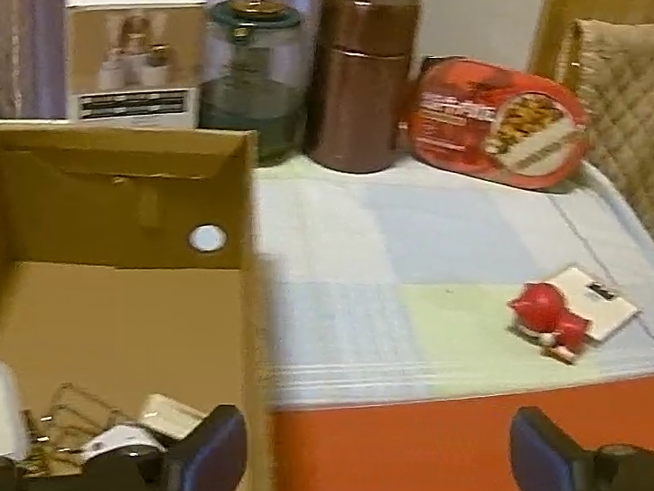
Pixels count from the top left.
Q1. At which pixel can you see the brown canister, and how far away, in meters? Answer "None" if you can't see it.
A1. (366, 86), 0.702 metres

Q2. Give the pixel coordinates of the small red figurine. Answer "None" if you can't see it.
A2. (547, 315)

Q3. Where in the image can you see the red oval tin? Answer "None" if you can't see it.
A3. (497, 123)

